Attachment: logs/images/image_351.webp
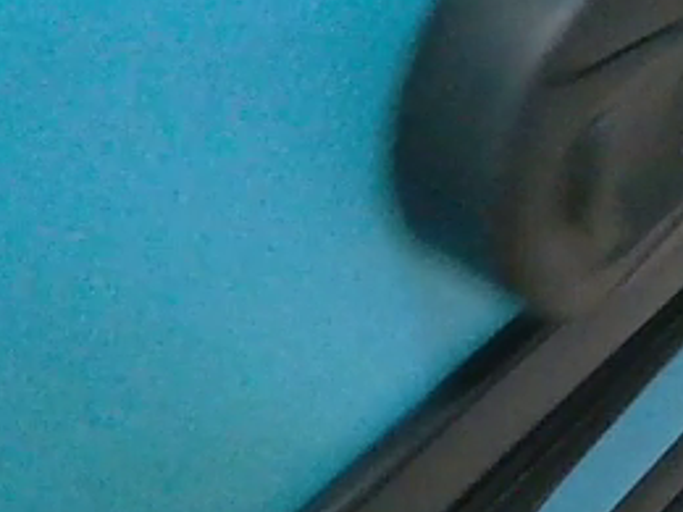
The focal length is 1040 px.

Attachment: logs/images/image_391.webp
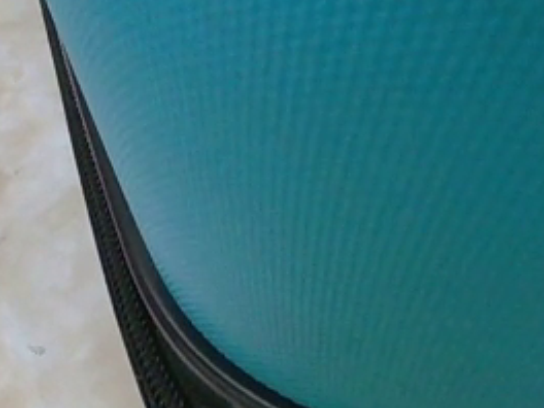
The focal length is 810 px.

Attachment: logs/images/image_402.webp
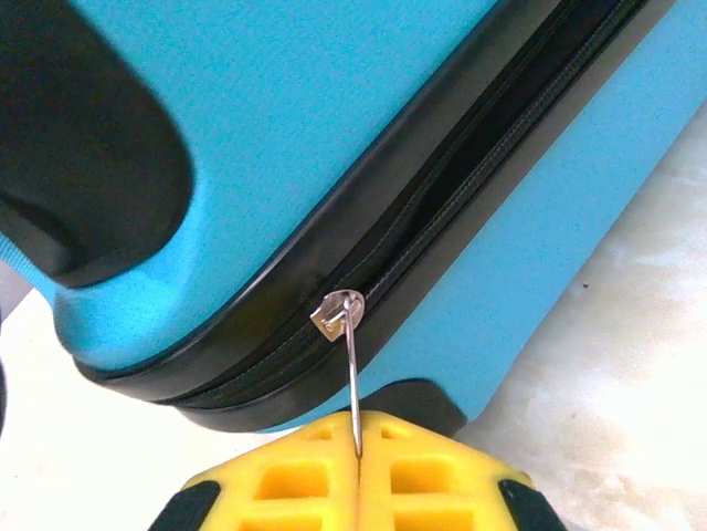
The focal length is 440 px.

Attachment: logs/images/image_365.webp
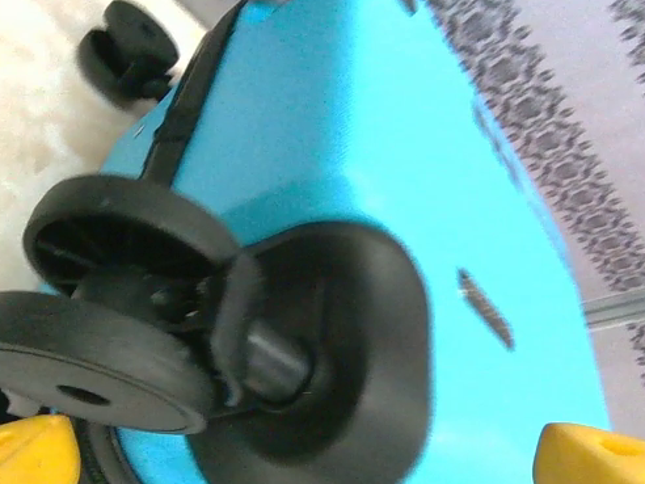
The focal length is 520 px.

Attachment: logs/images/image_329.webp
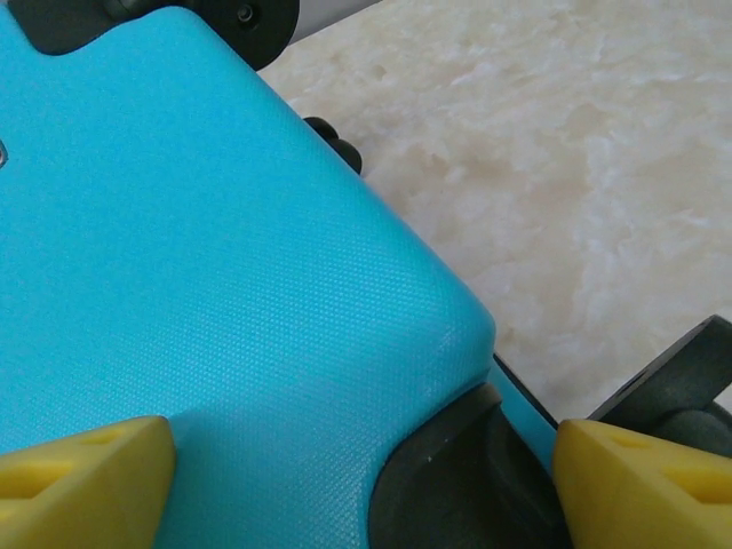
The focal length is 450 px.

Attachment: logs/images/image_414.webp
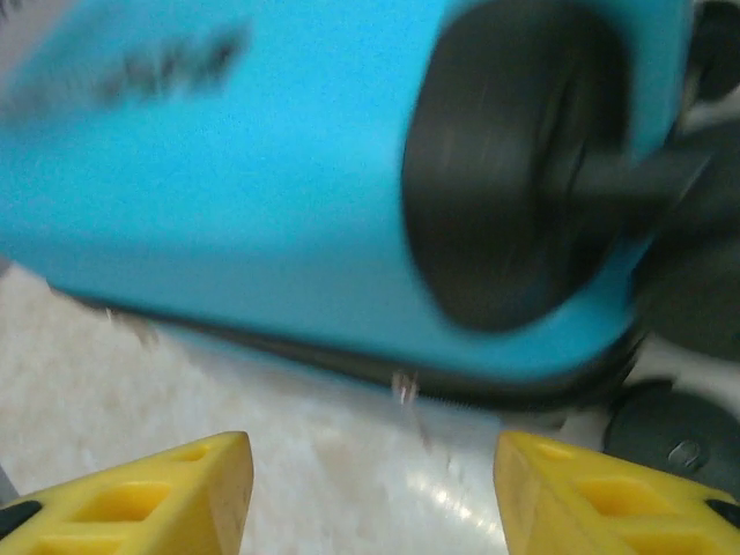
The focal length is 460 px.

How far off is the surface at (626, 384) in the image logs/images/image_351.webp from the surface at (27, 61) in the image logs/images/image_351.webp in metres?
roughly 0.069 metres

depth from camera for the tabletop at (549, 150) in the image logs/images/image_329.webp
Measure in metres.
I'd say 0.335 metres.

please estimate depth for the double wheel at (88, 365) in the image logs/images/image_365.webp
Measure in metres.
Close to 0.101 metres.

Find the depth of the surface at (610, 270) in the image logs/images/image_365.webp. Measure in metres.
It's roughly 0.795 metres from the lens.

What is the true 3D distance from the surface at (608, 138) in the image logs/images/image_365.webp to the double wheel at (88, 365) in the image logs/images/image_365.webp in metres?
It's about 0.629 metres.

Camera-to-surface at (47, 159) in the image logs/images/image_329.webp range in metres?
Around 0.133 metres.

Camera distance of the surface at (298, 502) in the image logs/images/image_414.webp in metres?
Roughly 0.280 metres from the viewpoint.

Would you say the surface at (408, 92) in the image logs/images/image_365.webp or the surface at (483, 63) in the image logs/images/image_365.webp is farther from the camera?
The surface at (483, 63) in the image logs/images/image_365.webp is deeper.

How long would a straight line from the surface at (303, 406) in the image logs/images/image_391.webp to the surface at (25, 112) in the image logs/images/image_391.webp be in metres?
roughly 0.286 metres

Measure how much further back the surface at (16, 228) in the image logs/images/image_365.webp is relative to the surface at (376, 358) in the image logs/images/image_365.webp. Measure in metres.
About 0.149 metres.

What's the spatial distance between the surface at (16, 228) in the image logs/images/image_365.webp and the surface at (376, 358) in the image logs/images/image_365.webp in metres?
Looks like 0.246 metres.

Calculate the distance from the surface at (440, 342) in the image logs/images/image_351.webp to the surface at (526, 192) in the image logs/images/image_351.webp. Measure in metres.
Straight line: 0.021 metres.

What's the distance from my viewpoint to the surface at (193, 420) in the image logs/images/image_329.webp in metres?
The surface at (193, 420) in the image logs/images/image_329.webp sits about 0.101 metres away.

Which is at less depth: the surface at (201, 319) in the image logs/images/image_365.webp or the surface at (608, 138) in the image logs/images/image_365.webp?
The surface at (201, 319) in the image logs/images/image_365.webp, I think.

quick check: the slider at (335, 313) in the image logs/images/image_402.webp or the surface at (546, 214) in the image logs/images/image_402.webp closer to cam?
The nearer one is the slider at (335, 313) in the image logs/images/image_402.webp.

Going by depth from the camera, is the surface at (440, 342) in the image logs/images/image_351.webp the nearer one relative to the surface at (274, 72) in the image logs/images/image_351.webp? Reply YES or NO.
NO

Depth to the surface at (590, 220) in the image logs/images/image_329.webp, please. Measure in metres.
I'd estimate 0.309 metres.

